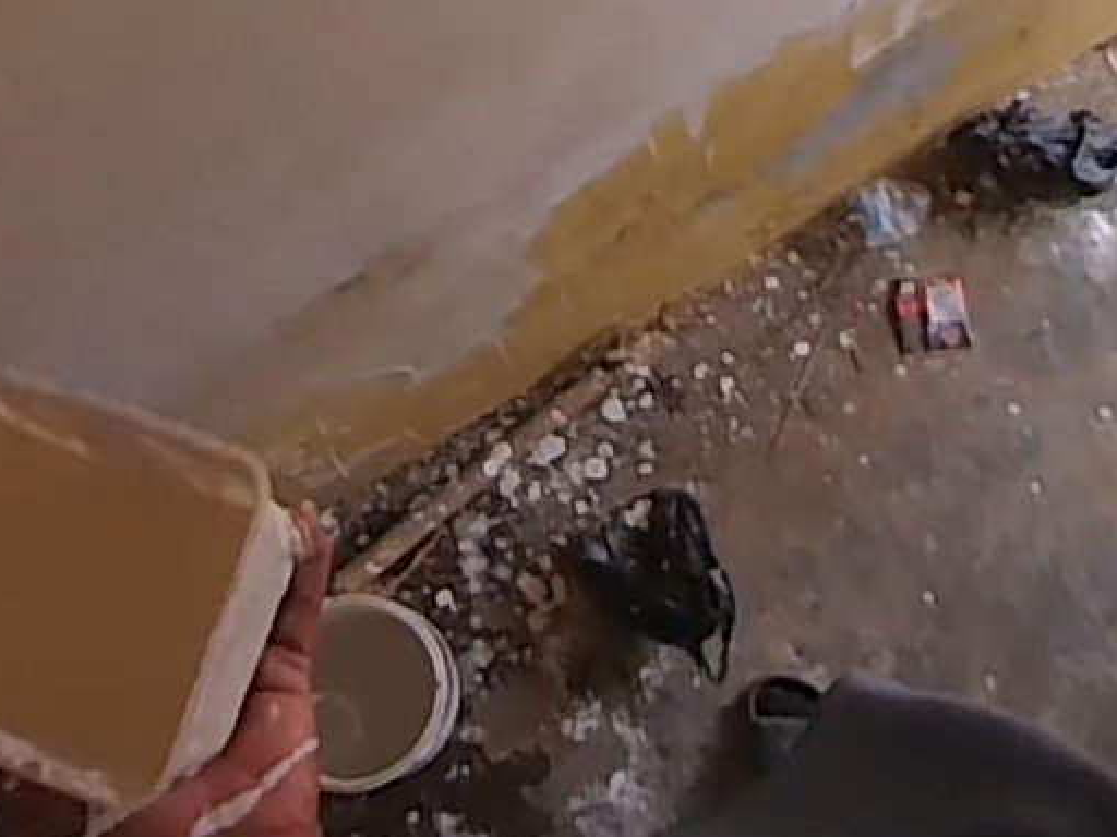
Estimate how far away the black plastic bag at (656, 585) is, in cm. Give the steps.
Endpoints: (614, 510), (726, 678)
Actual size: about 22.4 cm
Size in pixels = sqrt((726 - 614)^2 + (678 - 510)^2) = 202 px
Focal length: about 1340 px
Distance from the camera = focal length * actual size / size in pixels = 1340 * 22.4 / 202 = 148.6 cm
